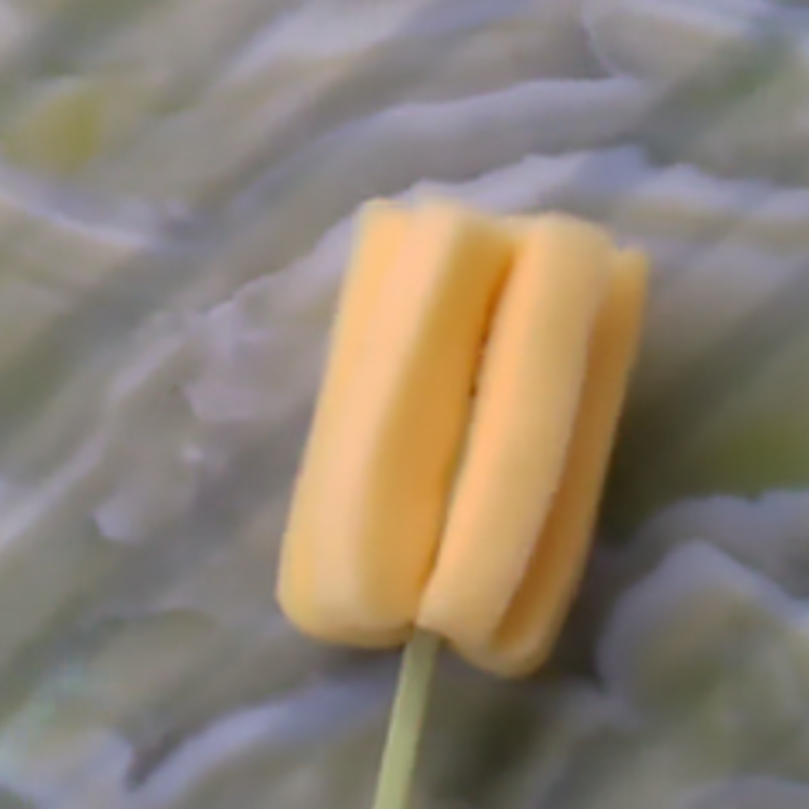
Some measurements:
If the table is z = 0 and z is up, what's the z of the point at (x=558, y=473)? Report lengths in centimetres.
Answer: 4.1
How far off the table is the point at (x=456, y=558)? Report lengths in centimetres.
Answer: 3.8
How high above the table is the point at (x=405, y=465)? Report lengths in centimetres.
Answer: 3.8
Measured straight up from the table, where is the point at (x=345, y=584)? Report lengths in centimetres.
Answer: 3.6
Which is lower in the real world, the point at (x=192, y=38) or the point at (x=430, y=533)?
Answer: point at (x=192, y=38)
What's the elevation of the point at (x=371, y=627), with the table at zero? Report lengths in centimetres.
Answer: 3.5
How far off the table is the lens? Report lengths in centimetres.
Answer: 27.6
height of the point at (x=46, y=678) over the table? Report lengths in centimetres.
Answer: 0.0
